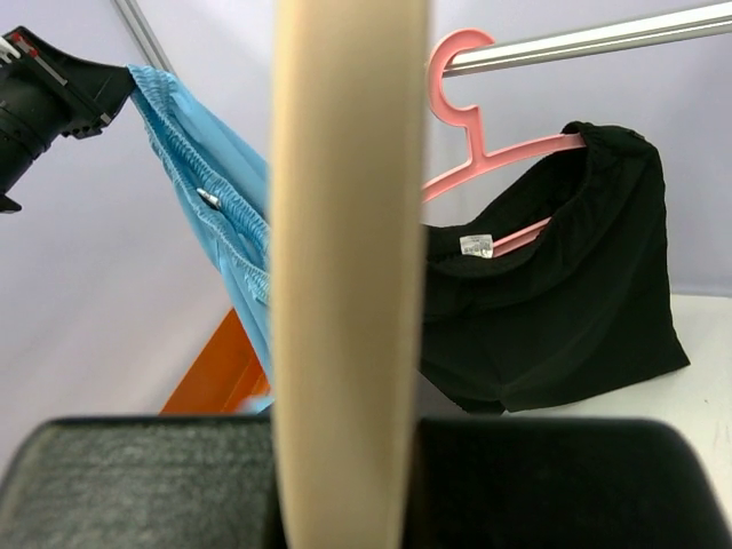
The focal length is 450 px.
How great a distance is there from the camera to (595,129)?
1.484 ft

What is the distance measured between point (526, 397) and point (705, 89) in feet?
1.511

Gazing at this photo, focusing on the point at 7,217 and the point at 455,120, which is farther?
the point at 7,217

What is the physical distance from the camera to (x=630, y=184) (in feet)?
1.594

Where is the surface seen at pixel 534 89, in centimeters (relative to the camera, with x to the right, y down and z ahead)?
(24.3, -28.1, 65.8)

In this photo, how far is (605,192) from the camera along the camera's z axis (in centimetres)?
47.3

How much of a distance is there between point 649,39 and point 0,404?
3.236 ft

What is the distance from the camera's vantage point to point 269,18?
2.514 ft

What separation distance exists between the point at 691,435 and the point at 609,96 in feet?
1.543

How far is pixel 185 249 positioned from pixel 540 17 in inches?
32.58

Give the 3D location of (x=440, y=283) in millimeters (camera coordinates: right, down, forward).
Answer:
(70, 4, 450)

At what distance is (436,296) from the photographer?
454 mm

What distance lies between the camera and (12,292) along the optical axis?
0.737 m

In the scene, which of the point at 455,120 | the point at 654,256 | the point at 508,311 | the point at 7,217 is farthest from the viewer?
the point at 7,217

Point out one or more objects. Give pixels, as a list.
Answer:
- hanger (476, 161)

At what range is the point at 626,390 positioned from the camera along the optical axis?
25.82 inches

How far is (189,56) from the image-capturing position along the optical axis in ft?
2.934
